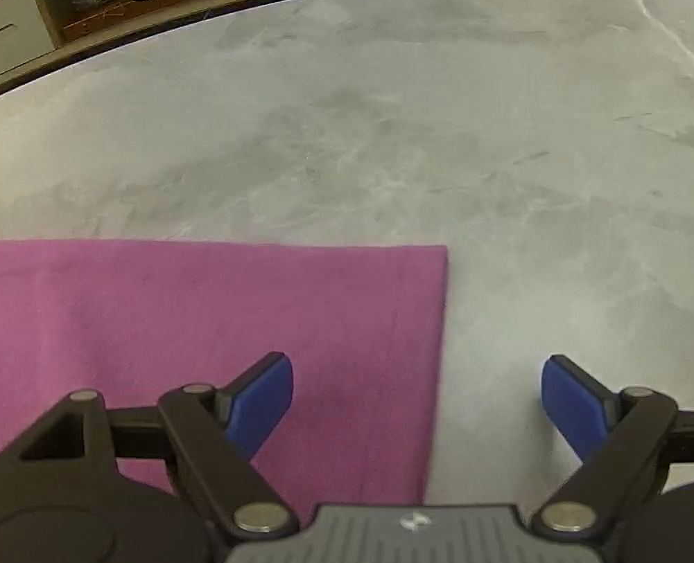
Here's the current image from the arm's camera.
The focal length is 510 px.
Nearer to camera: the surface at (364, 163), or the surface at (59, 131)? the surface at (364, 163)
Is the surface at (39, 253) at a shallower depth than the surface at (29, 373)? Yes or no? no
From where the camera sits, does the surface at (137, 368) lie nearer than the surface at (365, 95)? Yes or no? yes
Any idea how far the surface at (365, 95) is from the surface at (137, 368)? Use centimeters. around 17.8 cm
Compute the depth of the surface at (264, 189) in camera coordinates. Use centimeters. around 23.0 cm
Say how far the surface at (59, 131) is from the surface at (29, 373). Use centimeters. around 18.9 cm
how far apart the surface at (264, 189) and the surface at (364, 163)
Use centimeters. around 4.7 cm
